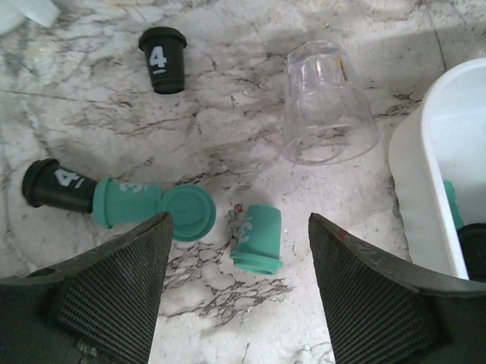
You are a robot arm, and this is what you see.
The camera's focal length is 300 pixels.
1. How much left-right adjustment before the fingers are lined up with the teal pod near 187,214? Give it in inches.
1 in left
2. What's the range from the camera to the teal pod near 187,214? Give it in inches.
7 in
